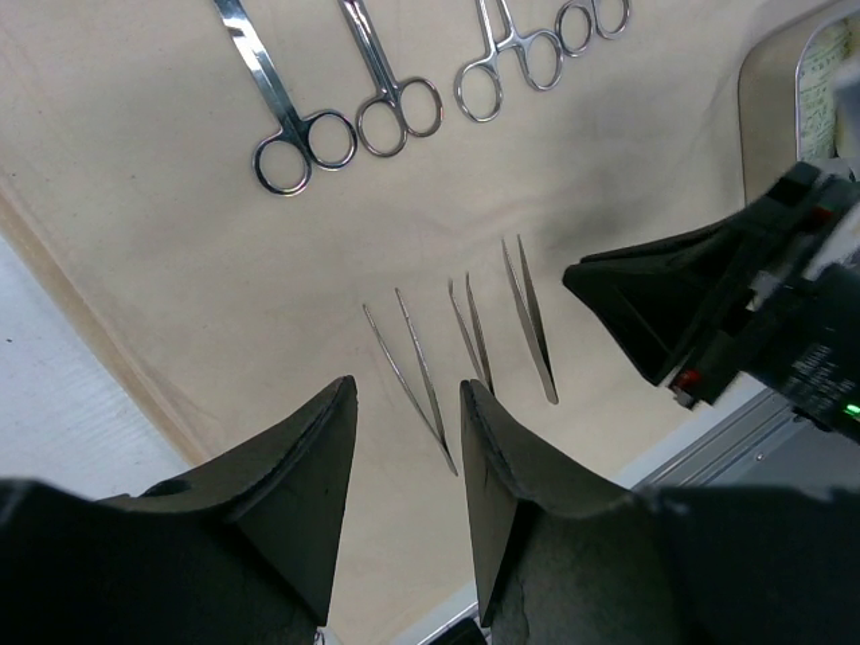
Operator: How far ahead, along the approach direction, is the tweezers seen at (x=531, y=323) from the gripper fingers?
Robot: 14.2 cm
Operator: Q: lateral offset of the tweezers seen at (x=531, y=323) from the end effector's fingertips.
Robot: 7.1 cm right
